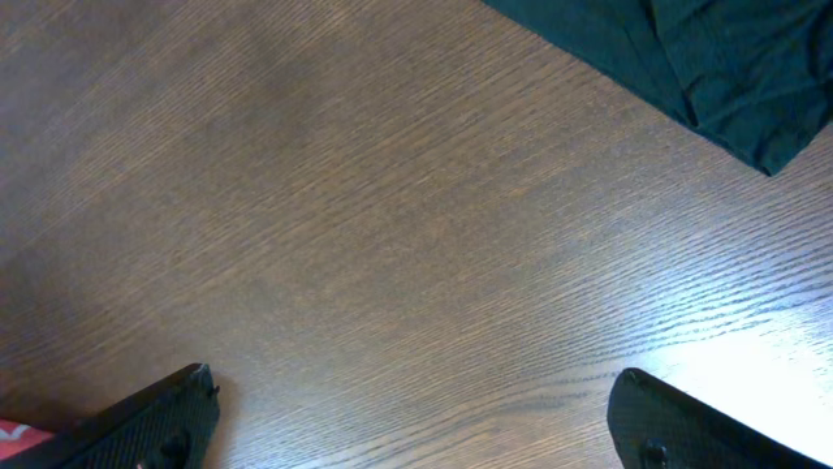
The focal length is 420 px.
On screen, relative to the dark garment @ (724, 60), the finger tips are lower.
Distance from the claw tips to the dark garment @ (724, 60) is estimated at 25 cm.
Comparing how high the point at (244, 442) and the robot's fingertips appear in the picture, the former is lower.
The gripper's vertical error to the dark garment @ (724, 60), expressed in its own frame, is 6 cm up.
